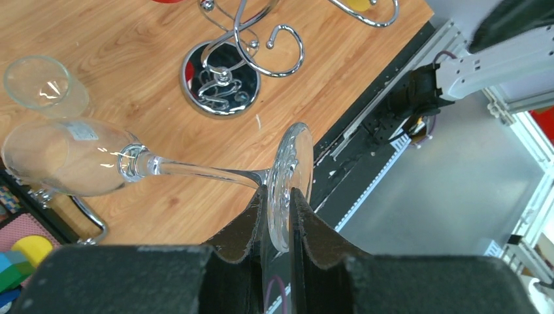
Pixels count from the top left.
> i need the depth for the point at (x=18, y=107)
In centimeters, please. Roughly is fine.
43
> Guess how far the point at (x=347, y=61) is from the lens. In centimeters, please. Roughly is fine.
62
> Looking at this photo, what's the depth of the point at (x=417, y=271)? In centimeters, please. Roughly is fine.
3
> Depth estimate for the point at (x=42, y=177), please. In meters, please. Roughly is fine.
0.18
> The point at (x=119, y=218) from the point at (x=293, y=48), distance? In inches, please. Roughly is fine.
18
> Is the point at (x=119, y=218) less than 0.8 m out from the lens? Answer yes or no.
Yes
